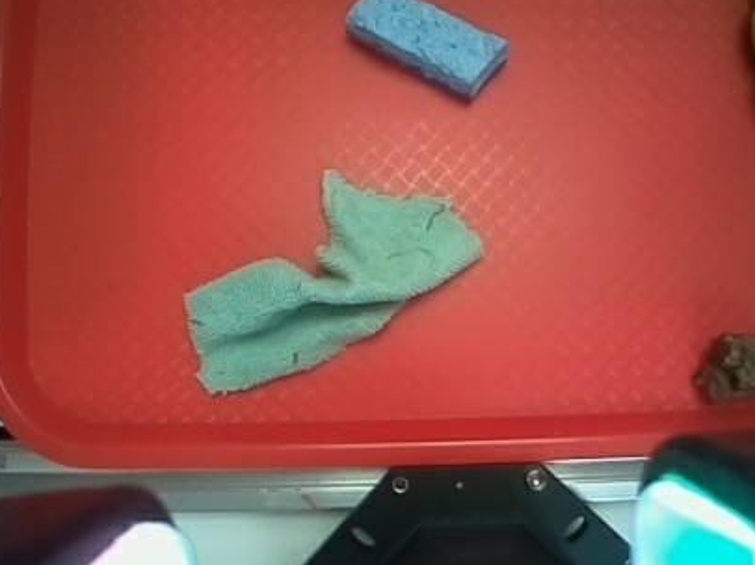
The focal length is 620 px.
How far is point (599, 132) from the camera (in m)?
0.29
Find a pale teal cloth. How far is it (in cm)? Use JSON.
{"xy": [330, 289], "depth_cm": 26.5}
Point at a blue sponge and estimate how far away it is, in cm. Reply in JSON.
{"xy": [428, 38], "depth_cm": 27.7}
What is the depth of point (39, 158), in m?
0.29
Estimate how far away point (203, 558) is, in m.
0.28
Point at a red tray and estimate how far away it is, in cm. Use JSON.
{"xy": [13, 227], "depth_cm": 27.9}
